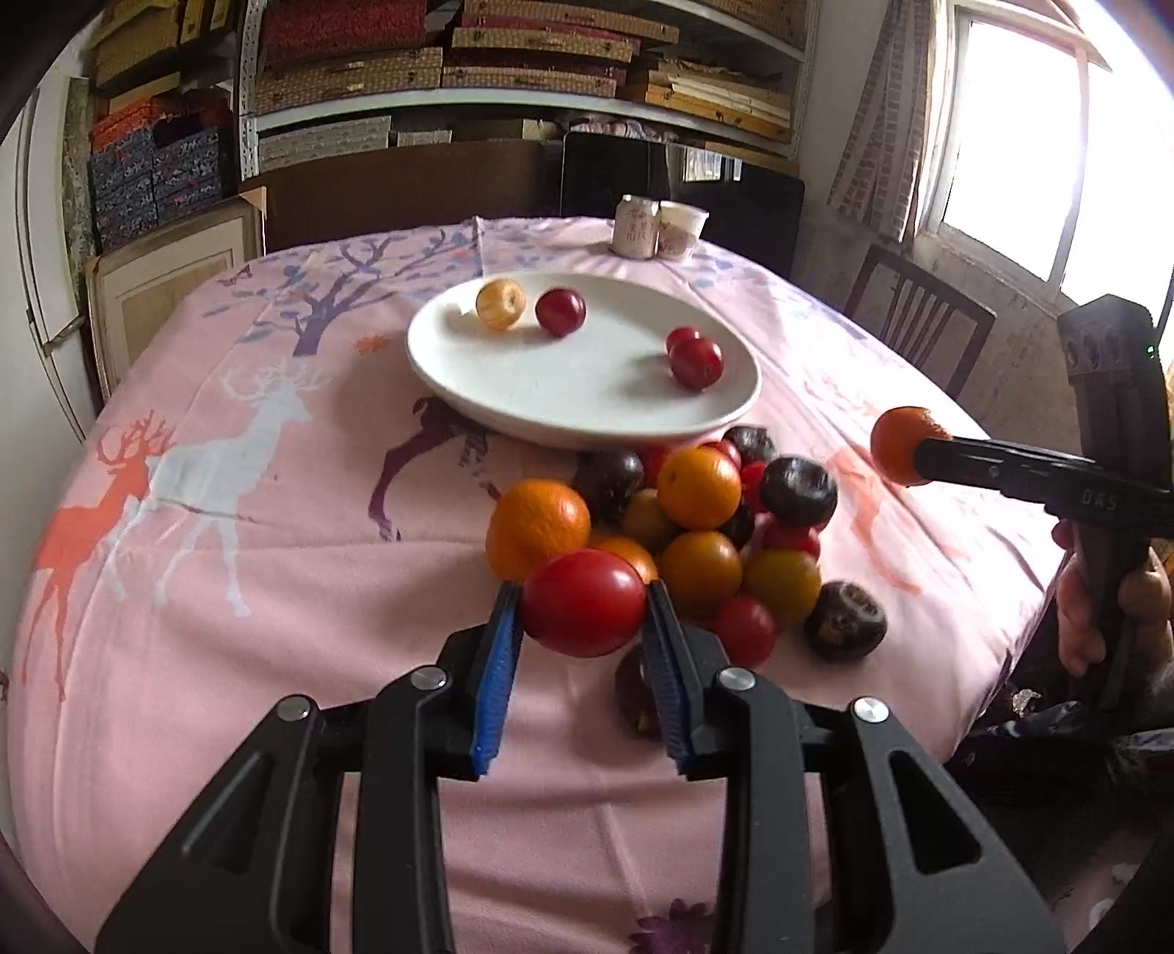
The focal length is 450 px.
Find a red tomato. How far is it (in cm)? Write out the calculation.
Position in the image: (584, 613)
Edges: (521, 603), (645, 603)
Span in pixels = 645 - 521 = 124 px
Physical span: about 3.1 cm
Depth = focal length * physical span / span in pixels = 450 * 3.1 / 124 = 11.2 cm
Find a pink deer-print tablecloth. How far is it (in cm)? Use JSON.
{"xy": [221, 514], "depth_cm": 19.5}
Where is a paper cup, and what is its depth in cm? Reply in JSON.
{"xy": [683, 230], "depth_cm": 57.2}
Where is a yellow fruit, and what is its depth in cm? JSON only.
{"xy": [501, 305], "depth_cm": 33.5}
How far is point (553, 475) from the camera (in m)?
0.251
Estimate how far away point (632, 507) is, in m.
0.211
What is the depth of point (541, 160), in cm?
107.1
